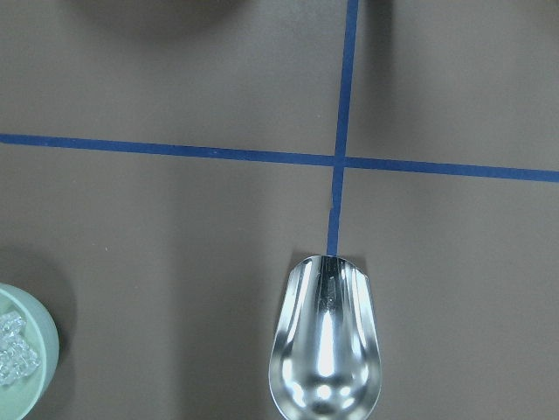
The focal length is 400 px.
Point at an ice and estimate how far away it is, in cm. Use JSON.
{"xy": [20, 360], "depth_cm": 40.0}
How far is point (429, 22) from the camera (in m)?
0.370
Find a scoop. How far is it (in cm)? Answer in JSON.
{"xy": [325, 359], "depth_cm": 35.5}
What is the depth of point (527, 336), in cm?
37.1
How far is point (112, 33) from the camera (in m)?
0.392
